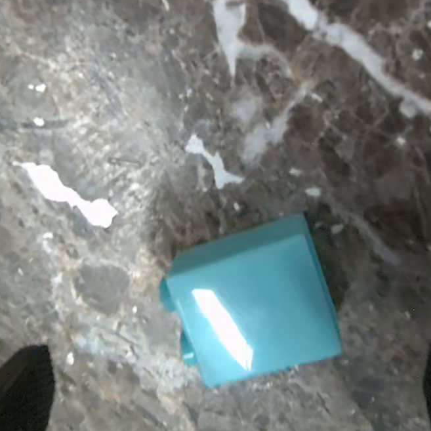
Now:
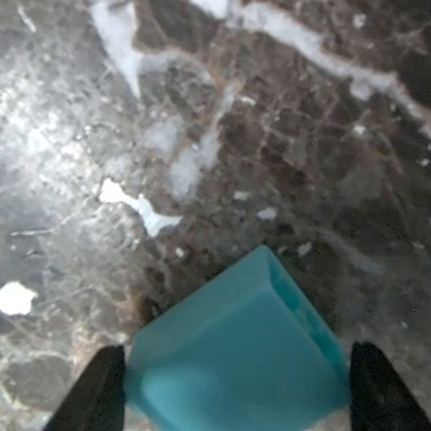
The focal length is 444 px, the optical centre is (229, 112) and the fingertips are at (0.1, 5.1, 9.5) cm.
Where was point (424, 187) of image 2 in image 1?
out of view
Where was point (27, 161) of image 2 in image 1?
[138, 106]
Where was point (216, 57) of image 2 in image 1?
[299, 58]
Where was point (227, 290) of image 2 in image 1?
[262, 237]
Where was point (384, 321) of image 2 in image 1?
[391, 306]
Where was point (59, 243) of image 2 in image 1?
[145, 176]
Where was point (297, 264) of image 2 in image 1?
[328, 239]
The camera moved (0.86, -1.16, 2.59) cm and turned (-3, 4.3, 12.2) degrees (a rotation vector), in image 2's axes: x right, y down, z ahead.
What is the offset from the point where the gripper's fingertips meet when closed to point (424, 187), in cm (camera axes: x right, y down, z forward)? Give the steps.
In image 1: out of view, so can't triangulate
Depth by eye ≈ 9.8 cm
Right of the camera ≈ 4.3 cm
Down from the camera ≈ 1.5 cm
From the fingertips = (right, down, depth) - fingertips = (4.3, 1.5, 9.8) - (0.1, 5.1, 9.5) = (4.2, -3.6, 0.3) cm
Would the fingertips close on that exact spot? no
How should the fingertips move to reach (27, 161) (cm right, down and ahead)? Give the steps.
In image 1: (138, 106)
Lens distortion: small
Corrected for the turn = (138, 106) rotated by (3, -4.3, -12.2) degrees = (101, 106)
Disparity in x = 101 - 27 = 74 px
Pixels from centre = 101 - 229 = -128 px
Depth = (focal length × move right - pixels from centre × move ahead) / disparity = (444 × 0.86 - (-128) × 2.59) / 74 = (381.84 - (-331.52)) / 74 = 713.36 / 74 = 9.6 cm
Right of the camera = (x - centre x) × depth / focal length = (27 - 229) × 9.6 / 444 = -4.4 cm
Down from the camera = (y - centre y) × depth / focal length = (161 - 112) × 9.6 / 444 = 1.1 cm
From the fingertips = (right, down, depth) - fingertips = (-4.4, 1.1, 9.6) - (0.1, 5.1, 9.5) = (-4.5, -4.0, 0.1) cm
Would the fingertips close on that exact spot? no
